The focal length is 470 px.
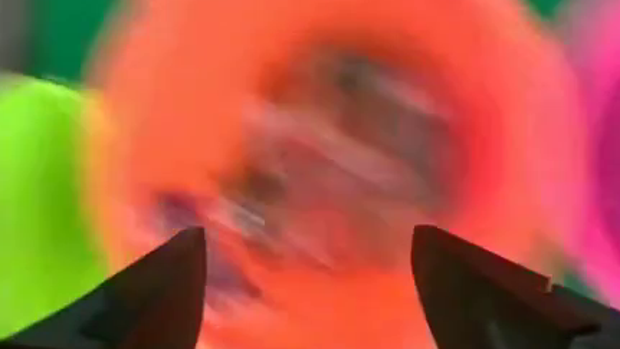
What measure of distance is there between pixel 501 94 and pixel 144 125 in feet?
0.482

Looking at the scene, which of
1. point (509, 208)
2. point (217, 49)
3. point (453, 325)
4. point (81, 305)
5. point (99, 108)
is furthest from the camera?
point (217, 49)

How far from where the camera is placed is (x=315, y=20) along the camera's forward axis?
0.710 feet

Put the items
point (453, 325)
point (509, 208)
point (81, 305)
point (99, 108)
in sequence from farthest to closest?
1. point (99, 108)
2. point (509, 208)
3. point (453, 325)
4. point (81, 305)

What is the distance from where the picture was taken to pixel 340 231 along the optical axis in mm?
231

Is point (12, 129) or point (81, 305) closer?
point (81, 305)

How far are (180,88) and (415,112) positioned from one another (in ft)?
0.360

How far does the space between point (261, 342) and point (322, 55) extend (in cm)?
14.4

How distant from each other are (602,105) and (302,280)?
0.179 meters

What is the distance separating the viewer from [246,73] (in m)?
0.246

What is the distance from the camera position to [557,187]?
15.5cm

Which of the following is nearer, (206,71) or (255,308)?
(255,308)

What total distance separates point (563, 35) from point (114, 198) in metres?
0.245

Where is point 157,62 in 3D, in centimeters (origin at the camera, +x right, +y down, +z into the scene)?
(-6.7, -4.9, 20.0)

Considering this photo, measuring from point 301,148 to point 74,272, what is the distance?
0.559 ft

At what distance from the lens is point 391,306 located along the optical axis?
17.1 cm

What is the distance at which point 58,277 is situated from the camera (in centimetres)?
28.2

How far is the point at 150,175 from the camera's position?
212 millimetres

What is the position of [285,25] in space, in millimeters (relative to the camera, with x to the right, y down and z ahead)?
(-12, -71, 221)

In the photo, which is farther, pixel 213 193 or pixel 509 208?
pixel 213 193

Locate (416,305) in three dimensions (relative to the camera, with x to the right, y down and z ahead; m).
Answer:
(0.036, 0.045, 0.164)

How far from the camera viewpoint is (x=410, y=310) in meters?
0.161

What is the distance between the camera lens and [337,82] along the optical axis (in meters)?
0.237
